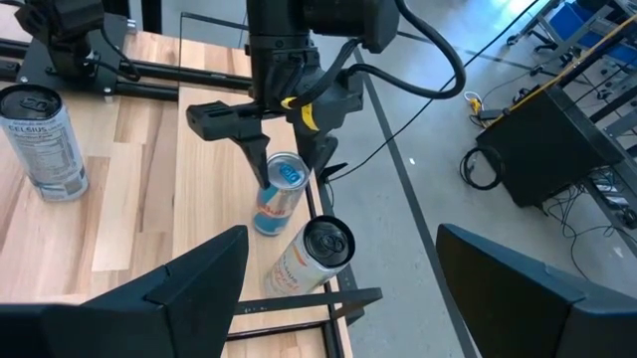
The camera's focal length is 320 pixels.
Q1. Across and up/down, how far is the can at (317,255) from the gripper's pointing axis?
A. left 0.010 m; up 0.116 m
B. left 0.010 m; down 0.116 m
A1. B

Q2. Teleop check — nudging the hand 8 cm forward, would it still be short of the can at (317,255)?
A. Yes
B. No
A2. A

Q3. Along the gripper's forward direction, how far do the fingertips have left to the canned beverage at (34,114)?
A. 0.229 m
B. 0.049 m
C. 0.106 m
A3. A

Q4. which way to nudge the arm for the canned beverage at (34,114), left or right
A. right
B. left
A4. B

